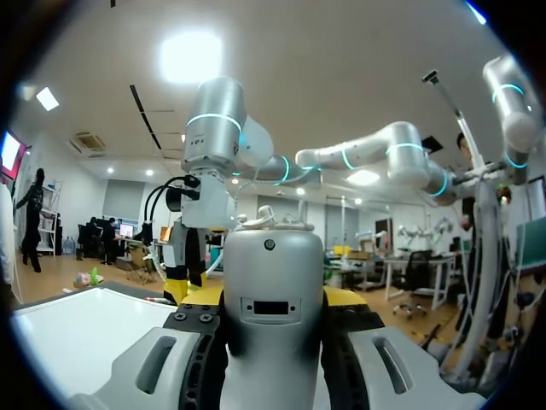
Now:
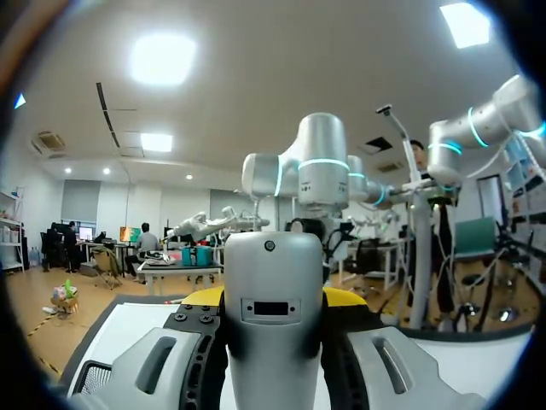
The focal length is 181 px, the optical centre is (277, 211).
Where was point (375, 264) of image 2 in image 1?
[425, 280]
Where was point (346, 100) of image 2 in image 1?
[391, 93]
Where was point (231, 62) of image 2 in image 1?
[264, 57]
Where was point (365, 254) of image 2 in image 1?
[415, 269]
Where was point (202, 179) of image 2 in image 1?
[249, 184]
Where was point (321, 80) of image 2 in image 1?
[361, 71]
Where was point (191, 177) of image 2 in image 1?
[237, 181]
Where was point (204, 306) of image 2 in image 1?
on the gripper
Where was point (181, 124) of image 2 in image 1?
hidden
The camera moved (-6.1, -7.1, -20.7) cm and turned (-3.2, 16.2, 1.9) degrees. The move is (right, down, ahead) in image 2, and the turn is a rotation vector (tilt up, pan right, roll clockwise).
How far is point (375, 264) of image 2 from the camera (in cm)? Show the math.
Same point in image 1: (425, 280)
Lens distortion: too large to triangulate
Depth ≈ 254.7 cm
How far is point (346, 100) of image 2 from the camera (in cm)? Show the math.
Same point in image 1: (391, 93)
Lens distortion: too large to triangulate
Depth ≈ 187.8 cm
